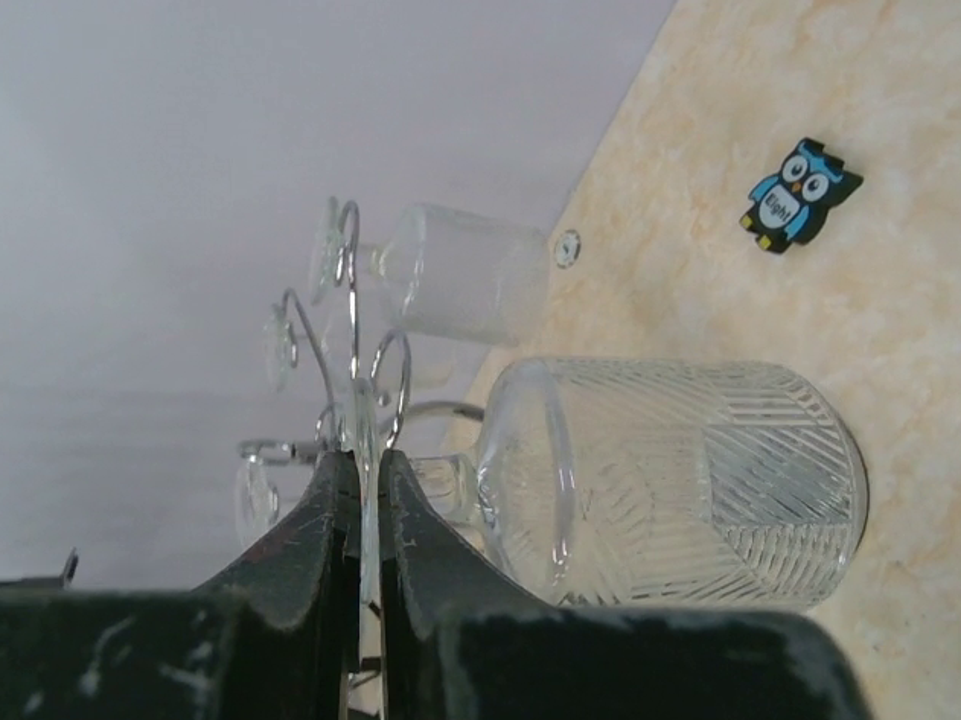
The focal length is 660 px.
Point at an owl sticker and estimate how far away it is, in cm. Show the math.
Location: (810, 186)
Edge pixels: (773, 175), (823, 224)
Span in pixels = √((823 − 773)² + (224 − 175)²) = 70 px
True span ≈ 4.9 cm
Depth = focal length × true span / span in pixels = 660 × 4.9 / 70 = 46.2 cm
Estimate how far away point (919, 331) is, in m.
0.386
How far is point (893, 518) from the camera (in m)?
0.386
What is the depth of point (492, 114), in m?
0.638
